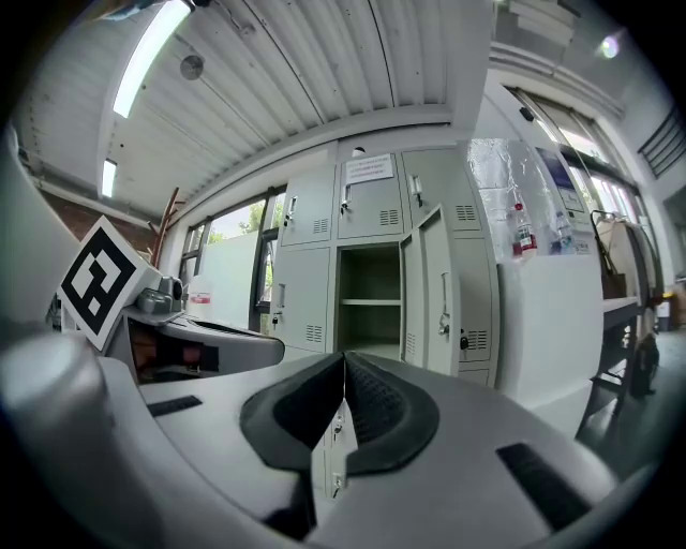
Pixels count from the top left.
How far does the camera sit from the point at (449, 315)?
I'd say 290 mm.

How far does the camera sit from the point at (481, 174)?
I'd say 498 mm.

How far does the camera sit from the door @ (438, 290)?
I'd say 338 mm.

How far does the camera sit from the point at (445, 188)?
I'd say 534 mm.

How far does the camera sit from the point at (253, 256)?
I'd say 1851 mm.

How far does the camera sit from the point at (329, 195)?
I'd say 703 mm.

